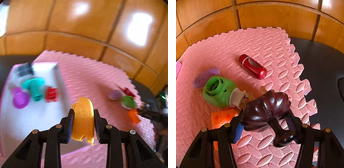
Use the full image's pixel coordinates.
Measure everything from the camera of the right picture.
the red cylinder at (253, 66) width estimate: 3 cm
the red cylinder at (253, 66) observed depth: 15 cm
